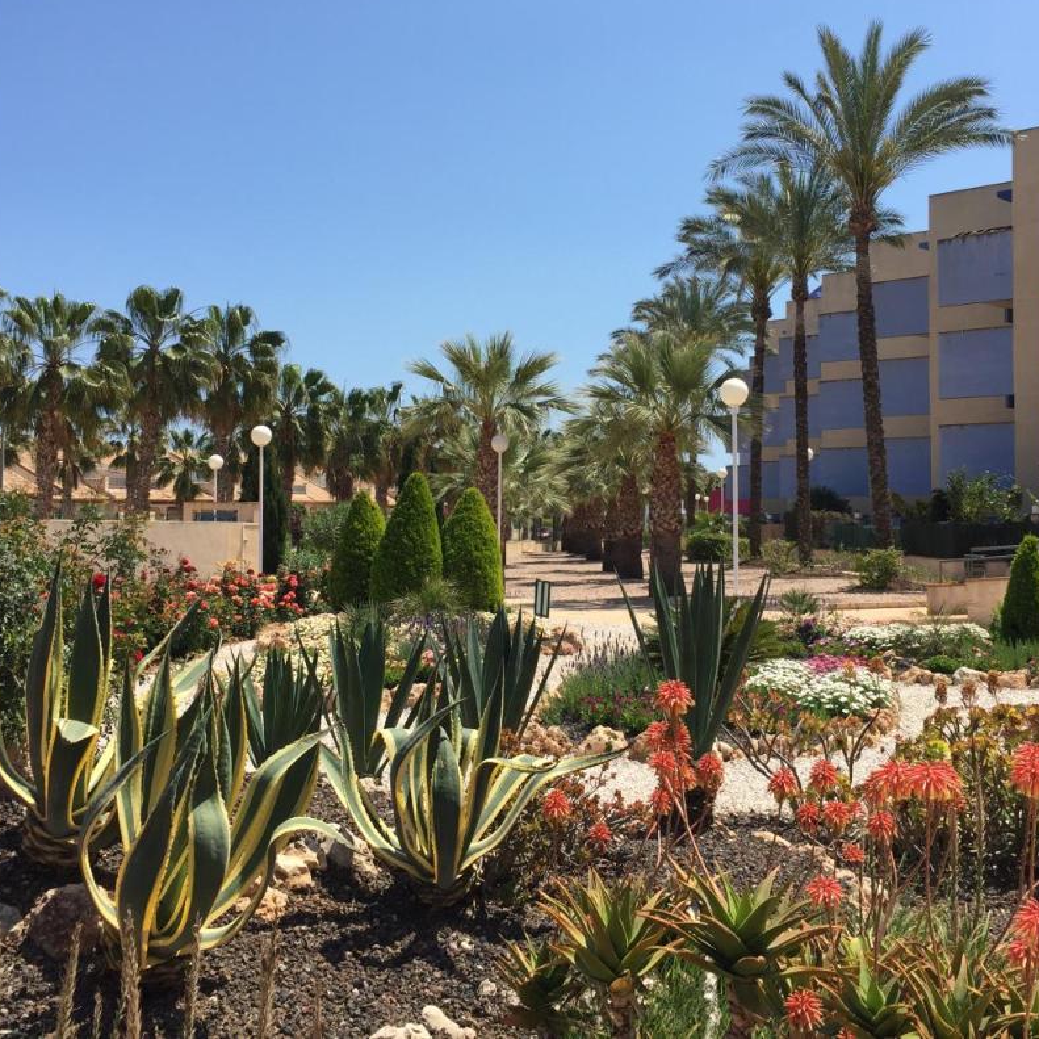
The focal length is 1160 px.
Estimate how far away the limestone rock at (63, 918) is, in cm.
386.1
